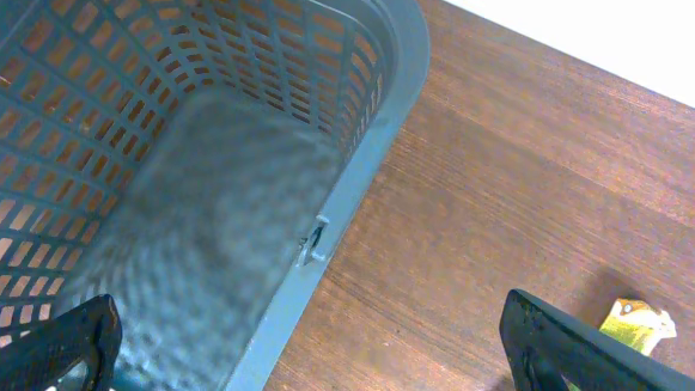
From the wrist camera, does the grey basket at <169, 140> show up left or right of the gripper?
left
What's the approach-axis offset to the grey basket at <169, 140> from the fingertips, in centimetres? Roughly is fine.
40
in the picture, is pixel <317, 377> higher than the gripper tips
no
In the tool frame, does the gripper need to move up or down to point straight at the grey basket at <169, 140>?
down
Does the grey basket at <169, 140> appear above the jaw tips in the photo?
yes
